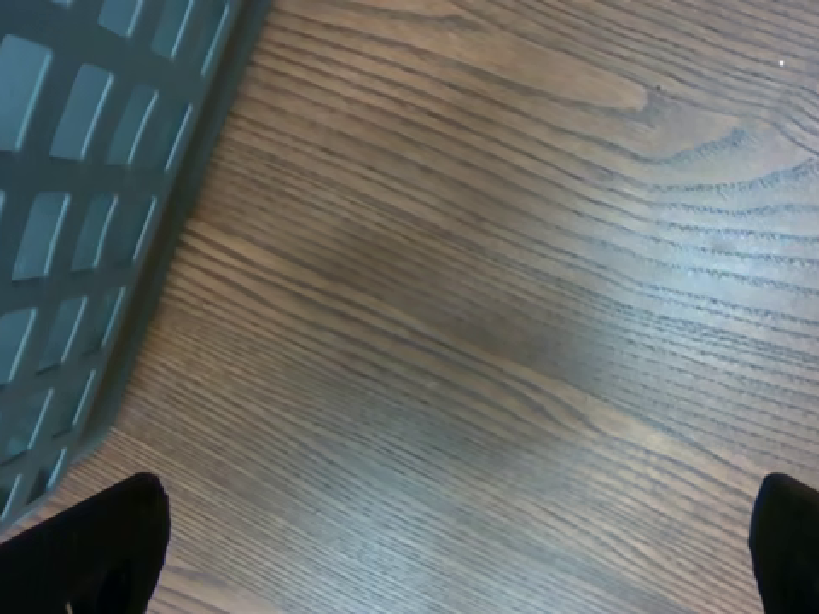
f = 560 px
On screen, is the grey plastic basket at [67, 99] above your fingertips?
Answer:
yes
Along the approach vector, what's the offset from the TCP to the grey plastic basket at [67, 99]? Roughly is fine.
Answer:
approx. 3 inches
